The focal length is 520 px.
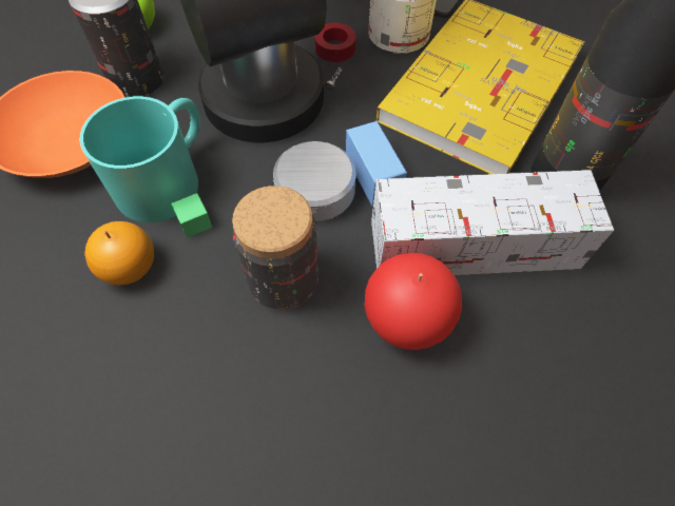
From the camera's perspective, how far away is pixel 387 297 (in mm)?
425

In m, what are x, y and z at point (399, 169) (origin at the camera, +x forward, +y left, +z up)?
(0.526, -0.062, 0.084)

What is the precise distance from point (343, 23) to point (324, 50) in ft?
0.256

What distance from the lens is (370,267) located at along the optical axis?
0.518m

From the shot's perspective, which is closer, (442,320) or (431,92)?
(442,320)

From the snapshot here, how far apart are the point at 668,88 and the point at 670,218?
0.594ft

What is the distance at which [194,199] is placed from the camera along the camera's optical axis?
0.524 metres

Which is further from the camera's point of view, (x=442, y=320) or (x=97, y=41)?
(x=97, y=41)

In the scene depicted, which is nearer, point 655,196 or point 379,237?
point 379,237

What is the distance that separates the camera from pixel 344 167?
1.761 feet

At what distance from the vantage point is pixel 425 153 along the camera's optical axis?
592mm

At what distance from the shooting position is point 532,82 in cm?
61.8

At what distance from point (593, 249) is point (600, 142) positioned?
98 mm

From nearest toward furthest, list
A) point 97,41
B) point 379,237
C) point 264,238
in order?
1. point 264,238
2. point 379,237
3. point 97,41

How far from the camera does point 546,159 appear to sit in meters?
0.538

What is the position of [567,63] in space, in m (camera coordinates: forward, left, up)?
(0.635, -0.280, 0.230)

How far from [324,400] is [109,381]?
190 millimetres

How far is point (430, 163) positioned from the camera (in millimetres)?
585

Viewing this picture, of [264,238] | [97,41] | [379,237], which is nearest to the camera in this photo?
[264,238]

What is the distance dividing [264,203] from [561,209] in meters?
0.263

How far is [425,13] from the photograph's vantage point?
0.628 m

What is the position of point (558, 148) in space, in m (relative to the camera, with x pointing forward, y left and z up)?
(0.515, -0.217, 0.103)

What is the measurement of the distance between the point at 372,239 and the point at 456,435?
0.665 ft
